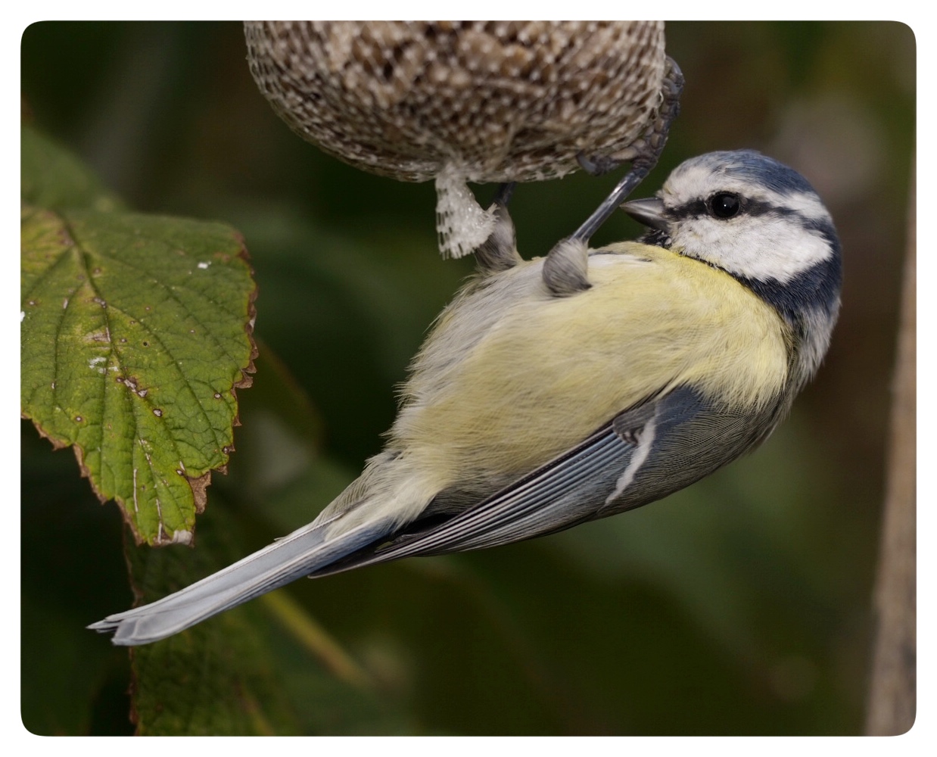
<question>How long is the blue tit seen at (x=579, y=381), measured along its longest visible side?</question>
<answer>Along its longest axis, the blue tit seen at (x=579, y=381) measures 11.0 centimetres.</answer>
<question>I'm wondering whether the blue tit seen at (x=579, y=381) is less wide than 2 centimetres.</question>
<answer>No</answer>
<question>How far is the blue tit seen at (x=579, y=381) from where the picture was taken?</question>
<answer>The depth at the blue tit seen at (x=579, y=381) is 19.3 centimetres.</answer>
